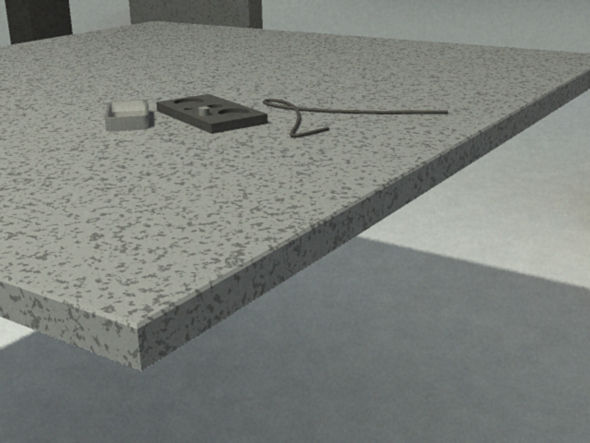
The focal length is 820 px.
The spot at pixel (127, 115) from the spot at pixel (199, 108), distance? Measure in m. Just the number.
0.094
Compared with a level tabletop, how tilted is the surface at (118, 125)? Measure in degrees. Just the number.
90
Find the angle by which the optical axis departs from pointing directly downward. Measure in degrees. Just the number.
69
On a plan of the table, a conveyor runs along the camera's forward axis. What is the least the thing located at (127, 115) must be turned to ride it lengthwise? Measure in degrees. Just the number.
9
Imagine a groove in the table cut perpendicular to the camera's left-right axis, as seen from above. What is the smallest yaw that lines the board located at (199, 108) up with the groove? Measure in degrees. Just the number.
34
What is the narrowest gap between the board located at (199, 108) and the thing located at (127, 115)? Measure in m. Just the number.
0.011
